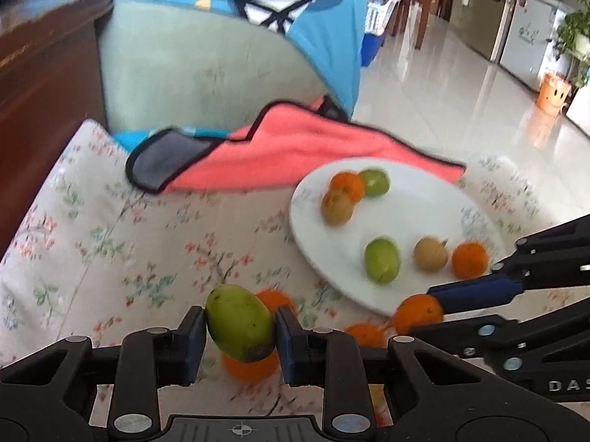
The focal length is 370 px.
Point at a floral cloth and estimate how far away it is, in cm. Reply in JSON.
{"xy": [102, 259], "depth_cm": 28.1}
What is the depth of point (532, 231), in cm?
33.4
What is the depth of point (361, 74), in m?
1.59
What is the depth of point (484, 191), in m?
0.38
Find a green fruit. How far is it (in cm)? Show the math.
Position in the image: (241, 325)
Endpoints: (217, 287), (261, 358)
Size in the image = sqrt((261 - 217)**2 + (358 - 287)**2) = 84 px
Actual size ~ 3.4 cm
Distance = focal length * actual size / size in the image = 370 * 3.4 / 84 = 15.0 cm
